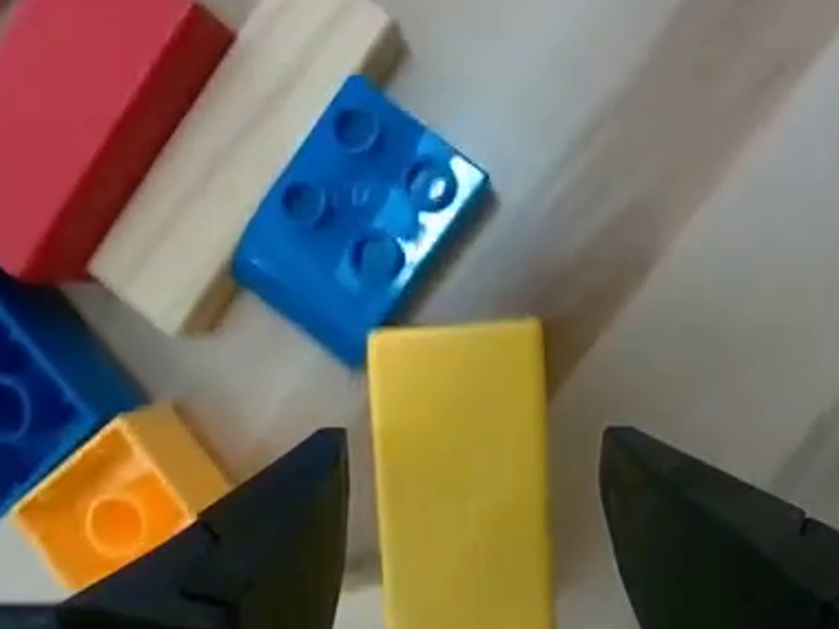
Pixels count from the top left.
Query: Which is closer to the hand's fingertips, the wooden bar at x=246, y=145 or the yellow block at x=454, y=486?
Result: The yellow block
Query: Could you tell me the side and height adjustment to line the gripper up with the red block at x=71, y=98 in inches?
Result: 2.8 in left and 2.1 in up
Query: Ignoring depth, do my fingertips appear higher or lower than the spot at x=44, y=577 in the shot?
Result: Higher
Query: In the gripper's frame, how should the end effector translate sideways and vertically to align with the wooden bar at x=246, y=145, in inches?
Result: 1.6 in left and 1.7 in up
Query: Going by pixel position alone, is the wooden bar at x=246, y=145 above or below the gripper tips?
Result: Above
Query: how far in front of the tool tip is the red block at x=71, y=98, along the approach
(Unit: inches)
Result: 1.5 in
